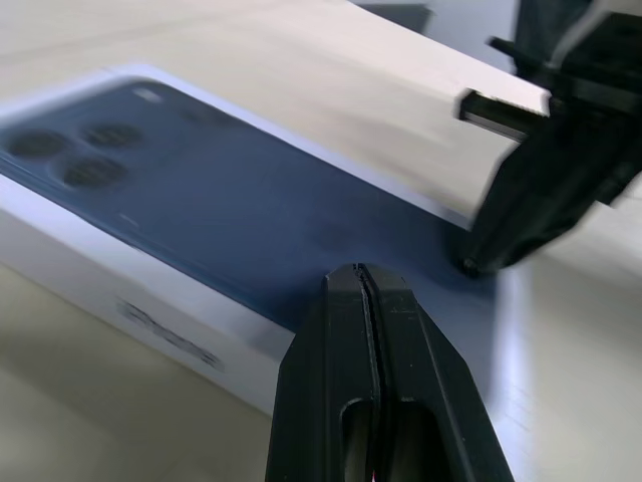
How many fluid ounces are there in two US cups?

Two US cups hold 16 US fluid ounces.

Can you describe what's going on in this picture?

A flat, white-sided box with a dark blue top showing three round camera lenses rests on a pale surface. A black gripper points in from the bottom edge, and another dark mechanical part reaches in from the right and seems to touch the box. Much of the view is a bit blurry.

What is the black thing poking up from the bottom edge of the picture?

The gripper's closed jaws

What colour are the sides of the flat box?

The sides of the box are white.

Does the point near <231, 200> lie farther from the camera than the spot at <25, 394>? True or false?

True.

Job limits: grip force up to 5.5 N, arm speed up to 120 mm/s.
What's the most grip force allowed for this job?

The grip force can go up to 5.5 N.

